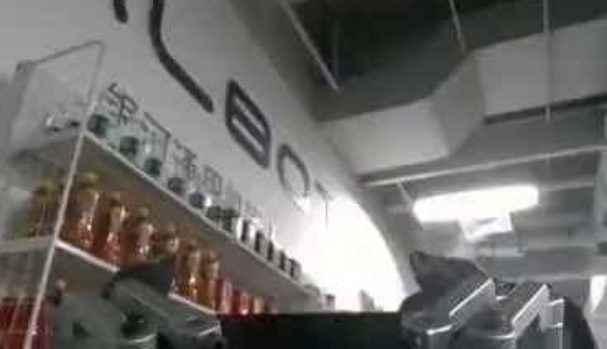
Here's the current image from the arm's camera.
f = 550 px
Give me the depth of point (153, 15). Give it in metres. approx. 2.612 m
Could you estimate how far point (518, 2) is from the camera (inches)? approx. 166.1 in
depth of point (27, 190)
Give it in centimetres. approx. 161.1 cm
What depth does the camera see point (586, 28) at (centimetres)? approx. 394.0 cm
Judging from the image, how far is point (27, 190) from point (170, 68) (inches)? approx. 47.8 in
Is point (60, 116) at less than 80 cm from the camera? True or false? false
